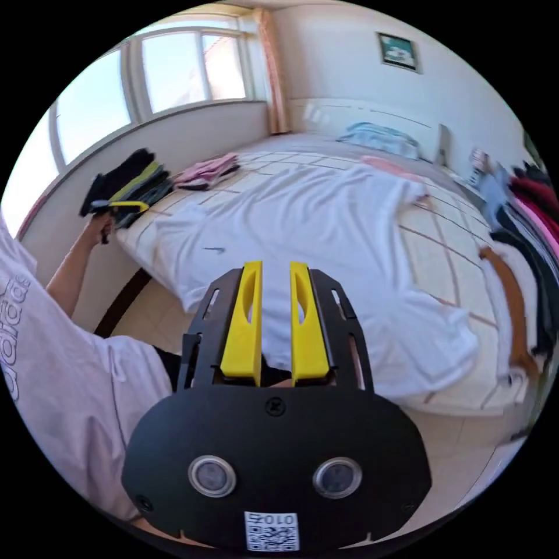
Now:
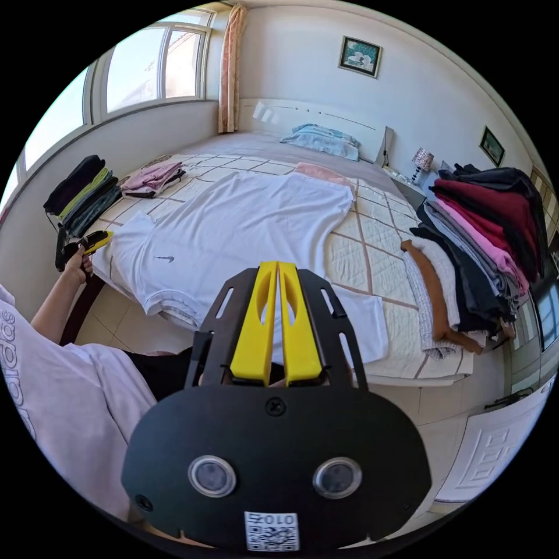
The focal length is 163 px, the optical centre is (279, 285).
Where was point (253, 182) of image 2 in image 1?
[314, 175]
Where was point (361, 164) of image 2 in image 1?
[421, 163]
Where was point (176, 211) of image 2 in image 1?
[231, 202]
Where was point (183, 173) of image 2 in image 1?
[239, 166]
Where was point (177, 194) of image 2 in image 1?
[233, 186]
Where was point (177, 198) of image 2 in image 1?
[232, 189]
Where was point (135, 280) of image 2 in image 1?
[179, 272]
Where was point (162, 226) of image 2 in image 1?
[214, 216]
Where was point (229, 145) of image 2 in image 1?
[285, 144]
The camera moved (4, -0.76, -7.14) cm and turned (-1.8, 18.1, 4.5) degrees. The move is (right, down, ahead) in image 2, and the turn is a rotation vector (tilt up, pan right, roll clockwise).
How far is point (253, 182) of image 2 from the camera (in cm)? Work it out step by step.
Same point in image 1: (314, 175)
Lens distortion: too large to triangulate
Depth by eye: about 60.9 cm
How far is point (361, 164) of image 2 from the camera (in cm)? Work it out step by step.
Same point in image 1: (421, 163)
Lens distortion: too large to triangulate
Depth by eye: about 117.9 cm
